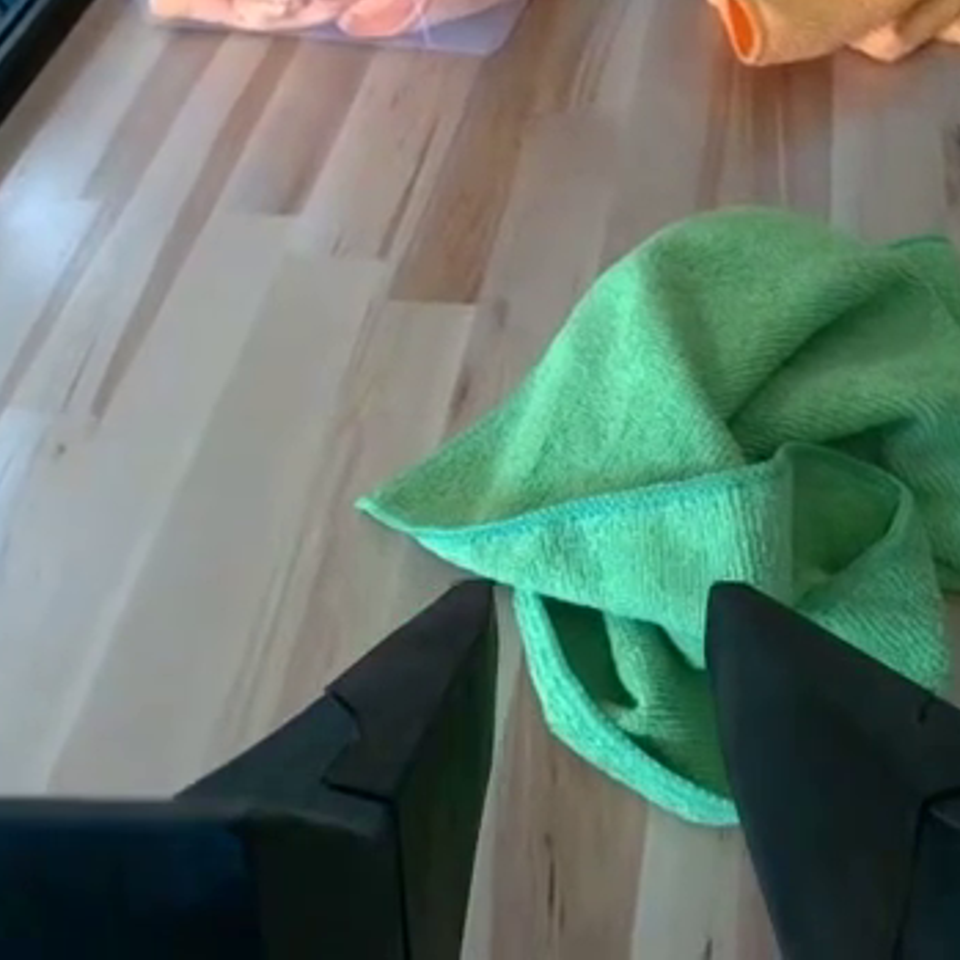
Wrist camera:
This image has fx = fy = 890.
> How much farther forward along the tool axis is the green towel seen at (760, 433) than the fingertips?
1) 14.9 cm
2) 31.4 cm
1)
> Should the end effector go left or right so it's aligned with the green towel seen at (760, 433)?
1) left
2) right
2)
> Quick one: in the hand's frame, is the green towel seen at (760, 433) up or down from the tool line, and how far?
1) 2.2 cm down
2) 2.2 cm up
1)
